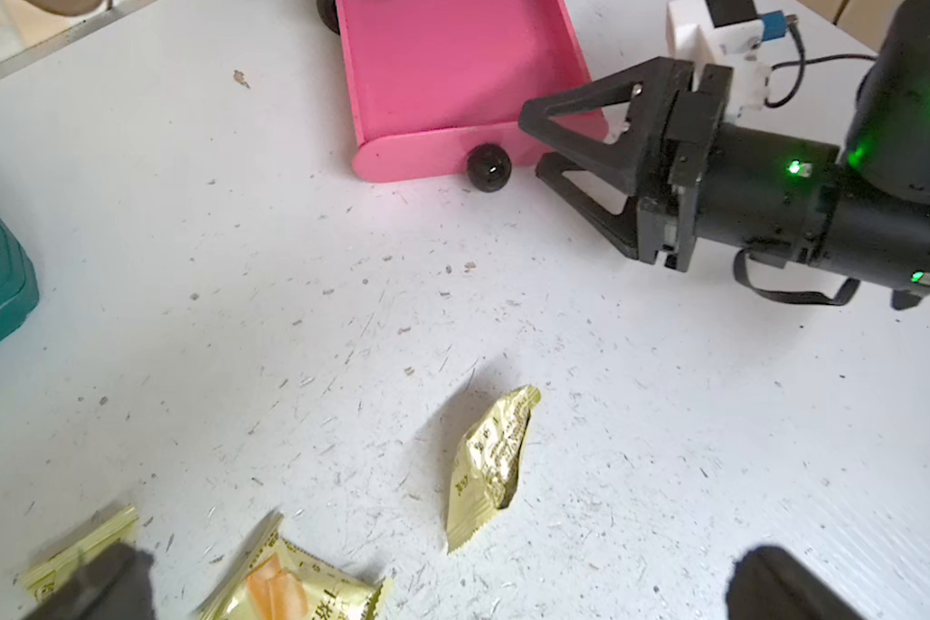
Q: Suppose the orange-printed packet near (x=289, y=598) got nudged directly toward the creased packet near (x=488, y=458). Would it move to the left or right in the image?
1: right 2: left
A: 1
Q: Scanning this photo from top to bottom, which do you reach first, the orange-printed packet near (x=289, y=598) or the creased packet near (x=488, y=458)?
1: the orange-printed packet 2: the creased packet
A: 2
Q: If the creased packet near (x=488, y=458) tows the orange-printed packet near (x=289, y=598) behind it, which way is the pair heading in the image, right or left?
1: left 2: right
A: 2
